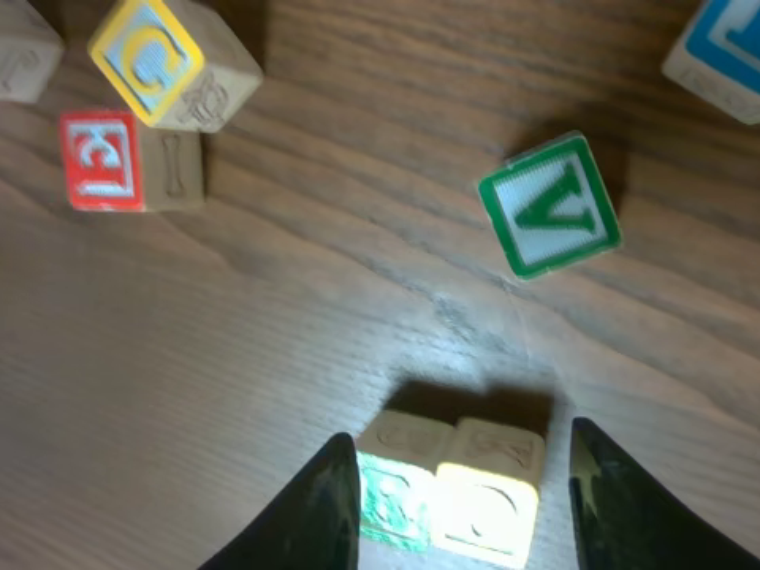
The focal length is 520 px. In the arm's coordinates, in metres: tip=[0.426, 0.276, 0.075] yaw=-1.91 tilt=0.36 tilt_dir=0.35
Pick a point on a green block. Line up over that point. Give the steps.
Green block: at (545, 200)
Where the gripper would land: (505, 352)
Offset right in the image ≈ 0.013 m
Offset up in the image ≈ 0.050 m
Image right, in the arm's axes = (cos(yaw), sin(yaw)) = (cos(-1.91), sin(-1.91)) = (-0.333, -0.943)
Image up, in the arm's axes = (-sin(yaw), cos(yaw)) = (0.943, -0.333)
Move = offset right * image right + offset up * image up = 0.013 * (-0.333, -0.943) + 0.050 * (0.943, -0.333) = (0.043, -0.029) m
Goal = tip + move = (0.426, 0.276) + (0.043, -0.029) = (0.469, 0.247) m
Length of the move = sqrt(0.043^2 + (-0.029)^2) = 0.052 m
Lined up before moving (within 0.02 m)? 0.052 >= 0.02, so no
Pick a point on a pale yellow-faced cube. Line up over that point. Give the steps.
Pale yellow-faced cube: at (493, 464)
Where the gripper would land: (505, 352)
Offset right in the image ≈ 0.000 m
Offset up in the image ≈ -0.028 m
Image right, in the arm's axes = (cos(yaw), sin(yaw)) = (cos(-1.91), sin(-1.91)) = (-0.333, -0.943)
Image up, in the arm's axes = (-sin(yaw), cos(yaw)) = (0.943, -0.333)
Move = offset right * image right + offset up * image up = 0.000 * (-0.333, -0.943) + (-0.028) * (0.943, -0.333) = (-0.026, 0.009) m
Goal = tip + move = (0.426, 0.276) + (-0.026, 0.009) = (0.400, 0.285) m
Length of the move = sqrt((-0.026)^2 + 0.009^2) = 0.028 m
Lined up before moving (within 0.02 m)? 0.028 >= 0.02, so no
